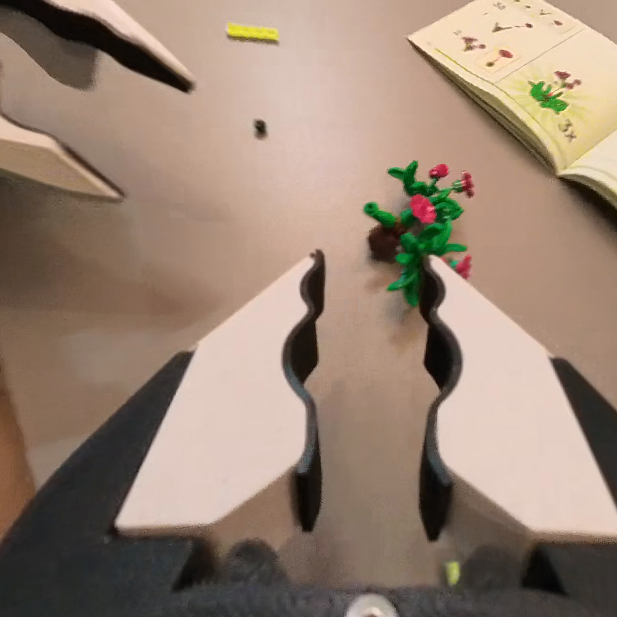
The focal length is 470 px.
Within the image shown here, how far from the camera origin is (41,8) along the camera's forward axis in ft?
0.611

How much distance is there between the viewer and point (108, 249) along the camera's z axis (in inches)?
10.19

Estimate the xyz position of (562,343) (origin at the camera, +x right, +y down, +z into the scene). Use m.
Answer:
(0.134, 0.018, 0.229)

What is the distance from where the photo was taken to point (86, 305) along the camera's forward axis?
0.249 meters

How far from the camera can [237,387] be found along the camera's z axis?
88mm

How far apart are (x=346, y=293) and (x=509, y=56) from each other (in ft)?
0.634

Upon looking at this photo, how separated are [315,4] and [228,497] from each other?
341 millimetres

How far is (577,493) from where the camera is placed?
0.207ft

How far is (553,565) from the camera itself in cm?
5.7

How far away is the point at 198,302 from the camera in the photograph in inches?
9.70

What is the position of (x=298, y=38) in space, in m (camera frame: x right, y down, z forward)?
(-0.004, -0.177, 0.308)

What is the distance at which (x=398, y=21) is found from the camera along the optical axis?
0.312 metres

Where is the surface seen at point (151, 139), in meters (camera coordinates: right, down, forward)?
(-0.086, -0.097, 0.282)

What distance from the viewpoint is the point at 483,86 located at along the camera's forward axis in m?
0.275
